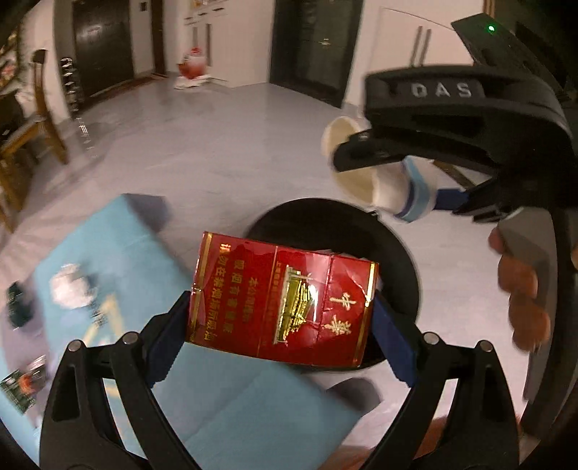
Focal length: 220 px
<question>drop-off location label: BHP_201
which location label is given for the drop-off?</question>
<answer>the drop-off location label is BHP_201.</answer>
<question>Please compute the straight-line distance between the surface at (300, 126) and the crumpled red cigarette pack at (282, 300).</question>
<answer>Approximately 1308 millimetres.</answer>
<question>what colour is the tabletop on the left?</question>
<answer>the tabletop is light blue.</answer>
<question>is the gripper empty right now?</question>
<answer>no, it's holding something between its jaws.</answer>
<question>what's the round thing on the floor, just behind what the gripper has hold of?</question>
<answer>a black bin</answer>
